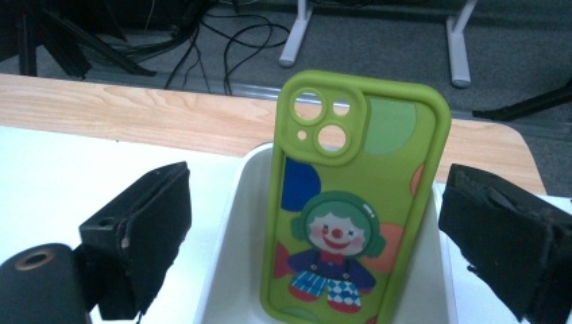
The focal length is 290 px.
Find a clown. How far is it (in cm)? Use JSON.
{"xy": [336, 226], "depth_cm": 15.4}
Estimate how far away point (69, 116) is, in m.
0.342
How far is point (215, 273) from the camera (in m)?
0.122
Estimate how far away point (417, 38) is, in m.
1.425
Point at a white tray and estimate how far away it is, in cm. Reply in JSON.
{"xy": [230, 304], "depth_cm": 14.7}
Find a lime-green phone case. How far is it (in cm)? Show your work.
Location: (360, 142)
Edges: (269, 192), (422, 212)
Apparent size = √((422 − 269)² + (212 − 192)²) = 154 px
Real size ≈ 7.6 cm
Distance = focal length × real size ÷ apparent size = 290 × 7.6 ÷ 154 = 14.3 cm
